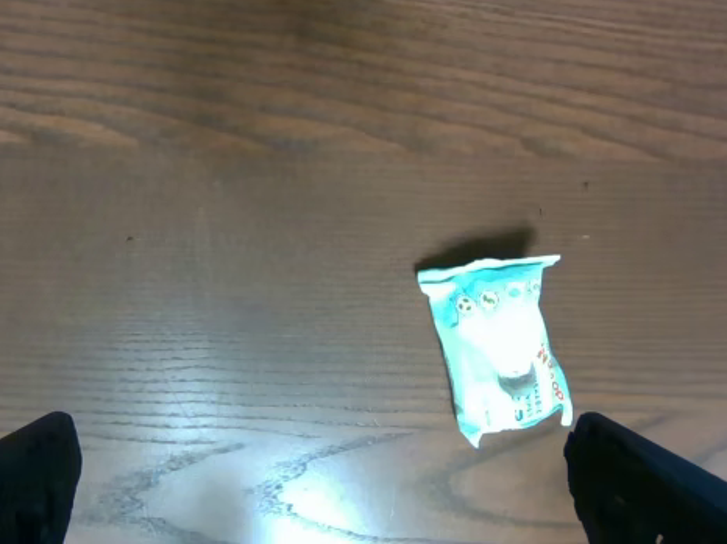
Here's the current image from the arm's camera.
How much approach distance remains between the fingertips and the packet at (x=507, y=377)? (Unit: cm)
18.5 centimetres
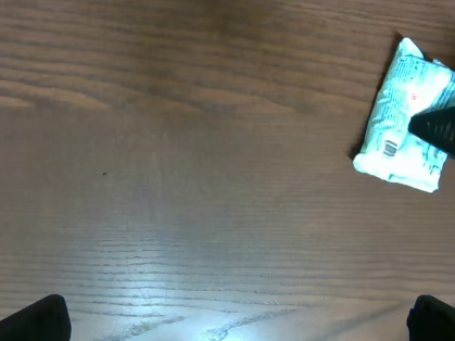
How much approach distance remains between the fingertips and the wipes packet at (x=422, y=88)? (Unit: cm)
25.2 centimetres
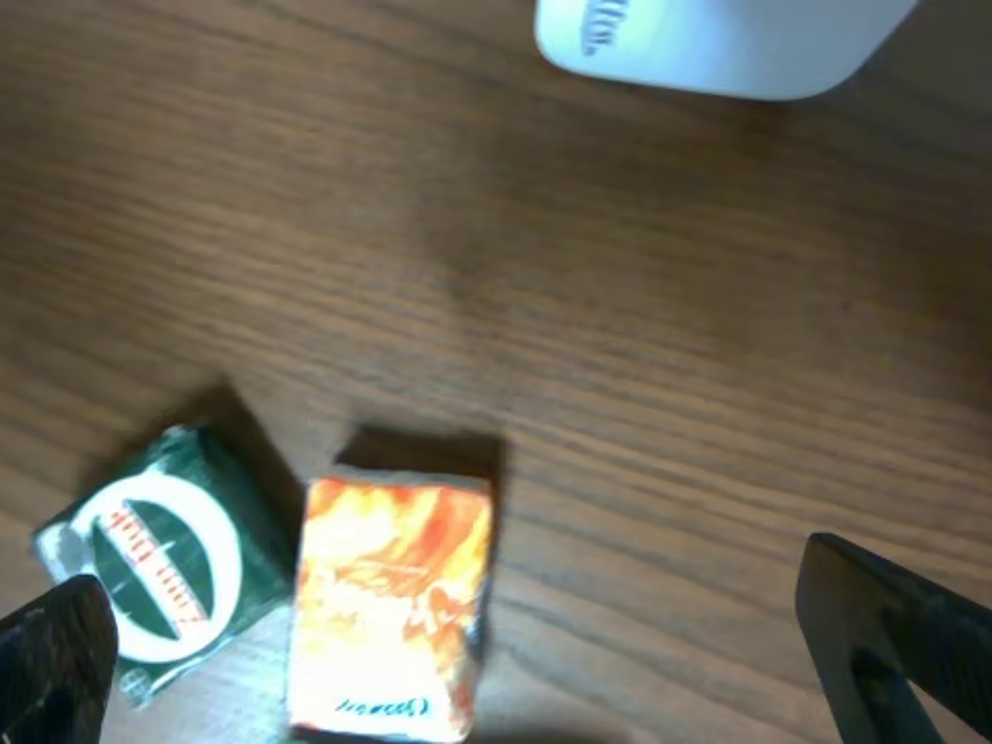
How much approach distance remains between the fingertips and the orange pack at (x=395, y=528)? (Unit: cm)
8.1 centimetres
